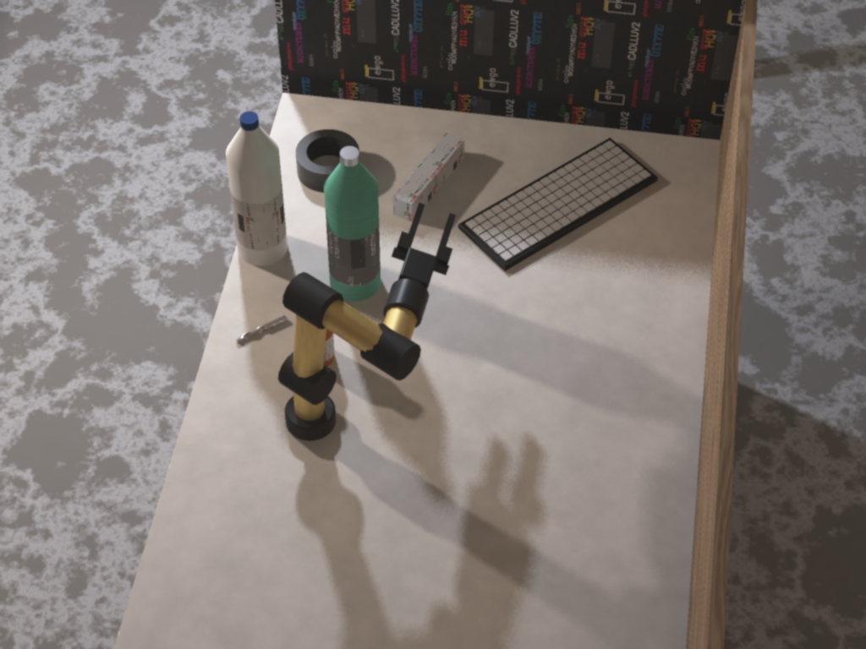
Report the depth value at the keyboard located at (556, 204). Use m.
Somewhere near 3.11 meters.
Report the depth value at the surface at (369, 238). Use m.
Somewhere near 2.88 meters.
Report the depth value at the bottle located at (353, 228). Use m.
Somewhere near 2.84 meters.
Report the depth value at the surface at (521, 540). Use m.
Somewhere near 2.68 meters.
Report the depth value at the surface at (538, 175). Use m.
Somewhere near 3.18 meters.
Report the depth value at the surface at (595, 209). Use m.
Somewhere near 3.11 meters.
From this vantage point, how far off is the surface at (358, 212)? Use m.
It's 2.82 meters away.
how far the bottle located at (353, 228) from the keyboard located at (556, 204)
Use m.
Straight line: 0.44 meters.
